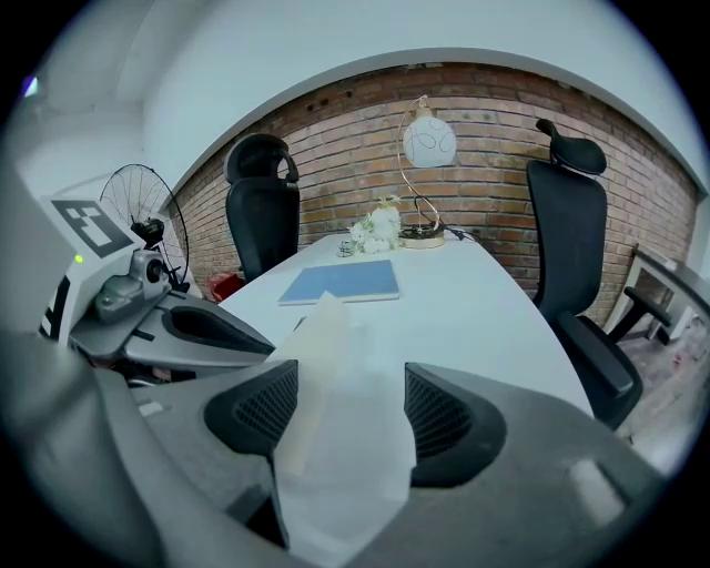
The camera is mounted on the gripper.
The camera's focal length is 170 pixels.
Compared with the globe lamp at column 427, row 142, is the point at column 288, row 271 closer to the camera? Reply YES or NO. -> NO
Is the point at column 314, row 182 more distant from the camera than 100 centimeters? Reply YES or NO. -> NO
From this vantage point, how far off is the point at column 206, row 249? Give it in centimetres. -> 135.6 centimeters
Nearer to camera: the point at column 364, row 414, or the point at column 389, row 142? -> The point at column 364, row 414
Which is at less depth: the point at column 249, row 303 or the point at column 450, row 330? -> The point at column 450, row 330
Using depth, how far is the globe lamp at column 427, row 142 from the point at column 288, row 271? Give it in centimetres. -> 46.6 centimeters
